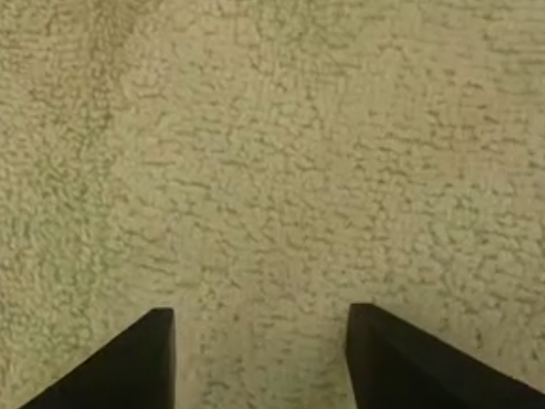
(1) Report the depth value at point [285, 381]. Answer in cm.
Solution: About 11.6cm from the camera.
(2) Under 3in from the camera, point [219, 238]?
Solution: nope
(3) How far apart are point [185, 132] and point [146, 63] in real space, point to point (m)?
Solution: Best guess: 0.019m.
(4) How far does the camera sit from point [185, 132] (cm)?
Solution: Around 12.8cm.
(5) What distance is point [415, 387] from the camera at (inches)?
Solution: Estimated at 3.1in.
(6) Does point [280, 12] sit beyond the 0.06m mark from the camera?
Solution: yep
